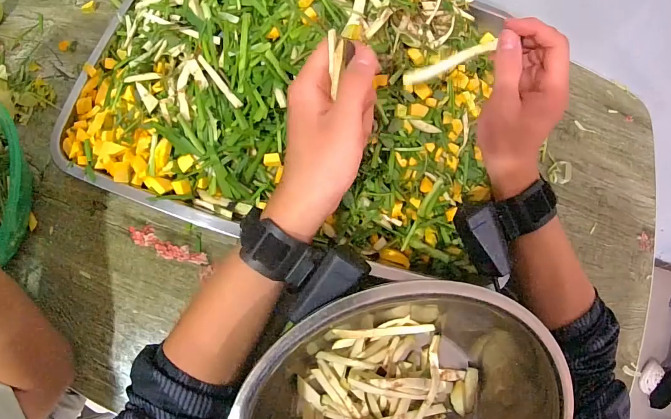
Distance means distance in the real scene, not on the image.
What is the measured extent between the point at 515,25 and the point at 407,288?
0.208m

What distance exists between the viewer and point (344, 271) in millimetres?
278

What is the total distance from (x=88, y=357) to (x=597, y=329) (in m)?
0.507

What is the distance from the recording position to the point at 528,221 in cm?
30.3

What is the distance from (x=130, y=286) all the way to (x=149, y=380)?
0.127m

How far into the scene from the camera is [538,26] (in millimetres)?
230

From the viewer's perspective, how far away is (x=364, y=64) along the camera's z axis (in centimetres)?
25.1

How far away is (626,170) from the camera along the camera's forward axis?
0.420 metres

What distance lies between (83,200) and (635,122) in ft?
2.425

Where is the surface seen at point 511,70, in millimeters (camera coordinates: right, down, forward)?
(128, -96, 245)

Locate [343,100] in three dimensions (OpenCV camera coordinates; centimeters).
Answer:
(0.5, -7.2, 25.0)

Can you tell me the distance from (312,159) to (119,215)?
9.63 inches

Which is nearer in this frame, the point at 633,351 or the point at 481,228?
the point at 481,228

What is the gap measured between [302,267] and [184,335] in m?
0.108

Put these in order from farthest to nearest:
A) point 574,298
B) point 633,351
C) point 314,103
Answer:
point 633,351 → point 574,298 → point 314,103

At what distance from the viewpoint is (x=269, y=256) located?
27.2 centimetres

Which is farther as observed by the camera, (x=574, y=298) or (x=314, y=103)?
(x=574, y=298)

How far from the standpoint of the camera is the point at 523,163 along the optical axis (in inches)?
11.01

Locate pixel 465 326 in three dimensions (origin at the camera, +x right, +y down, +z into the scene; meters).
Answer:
(0.124, 0.115, 0.349)

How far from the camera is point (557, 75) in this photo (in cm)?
23.7

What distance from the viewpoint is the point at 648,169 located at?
423 mm

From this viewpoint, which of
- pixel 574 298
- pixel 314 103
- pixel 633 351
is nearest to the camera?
pixel 314 103
